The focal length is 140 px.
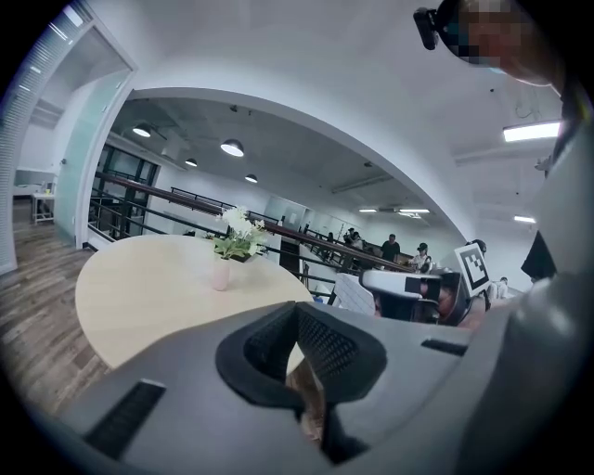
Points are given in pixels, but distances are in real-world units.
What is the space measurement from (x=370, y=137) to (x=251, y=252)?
5.961 feet

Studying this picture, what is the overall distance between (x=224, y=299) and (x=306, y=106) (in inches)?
68.58

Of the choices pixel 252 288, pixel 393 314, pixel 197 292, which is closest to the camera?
pixel 393 314

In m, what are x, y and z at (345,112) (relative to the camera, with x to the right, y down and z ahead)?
(0.552, -1.412, 1.238)

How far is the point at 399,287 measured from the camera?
15.0cm

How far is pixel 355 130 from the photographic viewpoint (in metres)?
1.283

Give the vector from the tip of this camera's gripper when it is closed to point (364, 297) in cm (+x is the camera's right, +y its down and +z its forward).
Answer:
(51.2, 42.0, 86.6)

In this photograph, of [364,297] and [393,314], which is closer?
[393,314]

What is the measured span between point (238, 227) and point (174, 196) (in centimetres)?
115.1

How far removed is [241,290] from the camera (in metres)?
0.522

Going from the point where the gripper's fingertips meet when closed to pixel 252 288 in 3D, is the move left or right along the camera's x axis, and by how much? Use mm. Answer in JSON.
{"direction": "left", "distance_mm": 200}

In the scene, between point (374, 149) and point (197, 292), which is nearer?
point (197, 292)

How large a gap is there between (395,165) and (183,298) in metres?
2.252

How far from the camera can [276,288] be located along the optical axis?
647mm

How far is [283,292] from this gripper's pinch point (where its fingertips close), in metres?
0.565

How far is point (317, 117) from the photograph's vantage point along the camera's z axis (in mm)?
1164

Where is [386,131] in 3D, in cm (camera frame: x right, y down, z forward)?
(117.8, -139.1, 140.1)

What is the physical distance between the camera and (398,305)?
0.555ft

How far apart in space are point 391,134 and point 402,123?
38.1 cm

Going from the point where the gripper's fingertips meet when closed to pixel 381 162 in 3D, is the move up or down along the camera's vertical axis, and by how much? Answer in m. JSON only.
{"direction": "up", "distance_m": 1.001}

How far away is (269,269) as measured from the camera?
2.764 ft

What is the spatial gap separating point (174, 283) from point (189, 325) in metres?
0.202

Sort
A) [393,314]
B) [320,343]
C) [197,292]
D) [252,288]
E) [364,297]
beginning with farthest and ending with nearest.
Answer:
[364,297]
[252,288]
[197,292]
[393,314]
[320,343]

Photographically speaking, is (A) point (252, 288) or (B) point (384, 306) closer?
(B) point (384, 306)

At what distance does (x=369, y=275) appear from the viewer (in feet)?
0.577

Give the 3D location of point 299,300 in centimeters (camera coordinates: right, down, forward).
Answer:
(1.0, 29.1, 60.5)

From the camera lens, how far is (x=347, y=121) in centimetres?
125.1
